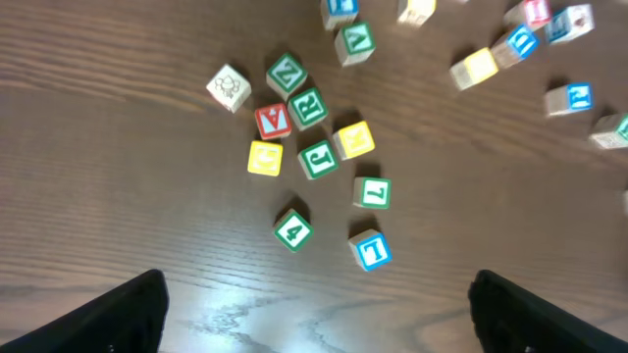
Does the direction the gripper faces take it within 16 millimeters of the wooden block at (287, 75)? no
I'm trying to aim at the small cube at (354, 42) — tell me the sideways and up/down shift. right: 38 millimeters / up: 53 millimeters
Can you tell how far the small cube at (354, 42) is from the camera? 319 millimeters
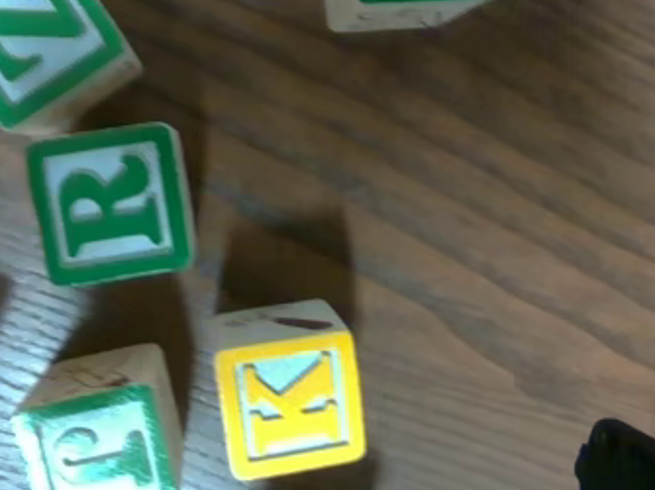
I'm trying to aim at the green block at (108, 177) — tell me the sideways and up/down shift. left: 31 millimeters / up: 26 millimeters
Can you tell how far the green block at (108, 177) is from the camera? 127 millimeters
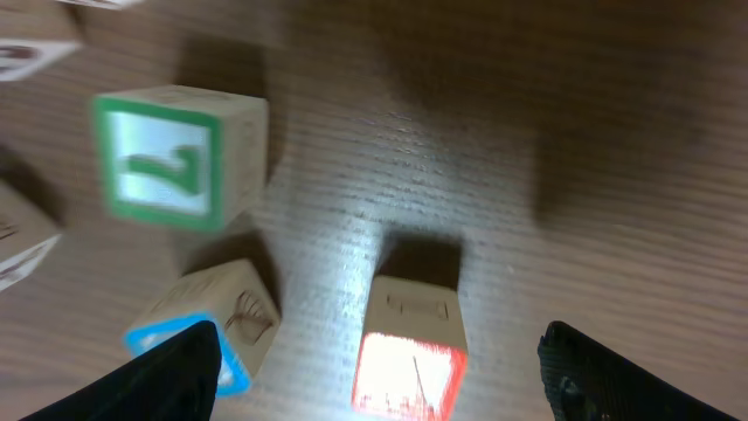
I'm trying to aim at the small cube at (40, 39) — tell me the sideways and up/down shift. left: 86 millimeters / up: 69 millimeters
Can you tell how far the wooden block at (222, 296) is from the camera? 113 millimeters
